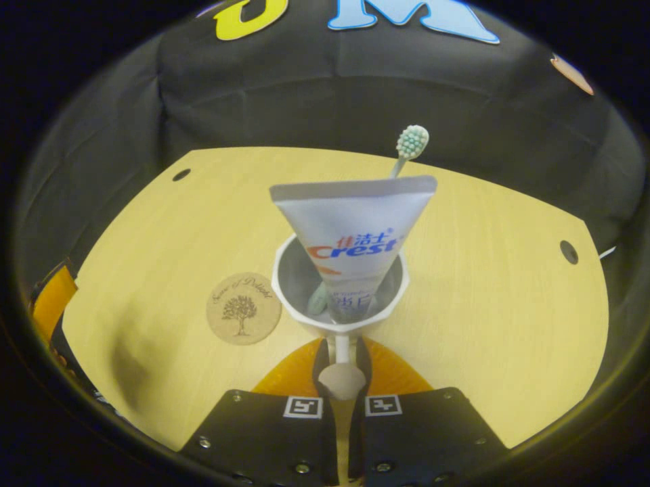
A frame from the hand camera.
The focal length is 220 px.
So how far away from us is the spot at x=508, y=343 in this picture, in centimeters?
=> approx. 14.9 centimeters
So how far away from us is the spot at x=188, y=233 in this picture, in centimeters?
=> approx. 30.2 centimeters
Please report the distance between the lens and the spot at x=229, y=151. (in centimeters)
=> approx. 48.6 centimeters
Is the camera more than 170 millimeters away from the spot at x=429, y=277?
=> yes
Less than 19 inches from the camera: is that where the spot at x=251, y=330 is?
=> yes
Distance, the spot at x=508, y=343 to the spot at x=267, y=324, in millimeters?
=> approx. 265 millimeters
